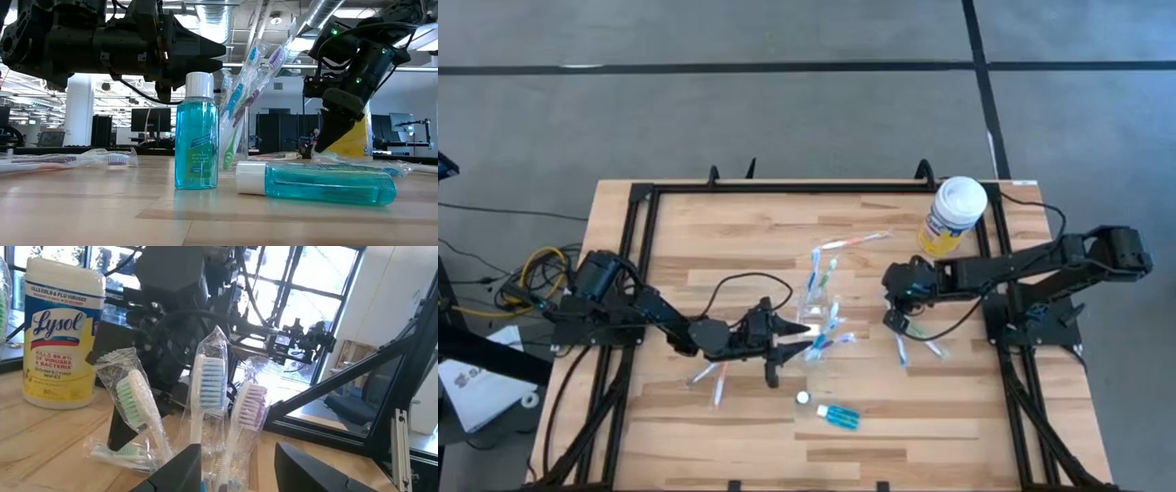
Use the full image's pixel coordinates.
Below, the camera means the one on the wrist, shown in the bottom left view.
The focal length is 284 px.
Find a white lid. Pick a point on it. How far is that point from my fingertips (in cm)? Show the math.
Where the fingertips would meet: at (241, 450), depth ≈ 11.0 cm
White lid: at (66, 275), depth ≈ 38.2 cm
Forward = object depth - fingertip depth = 38.2 - 11.0 = 27.2 cm
Right of the fingertips ≈ -21.4 cm
Down from the fingertips ≈ -19.1 cm
Distance = sqrt(forward^2 + right^2 + down^2) = sqrt(27.2^2 + (-21.4)^2 + (-19.1)^2) = 39.5 cm
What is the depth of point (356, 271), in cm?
407.3
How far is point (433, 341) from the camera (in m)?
0.470
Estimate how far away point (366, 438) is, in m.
0.552
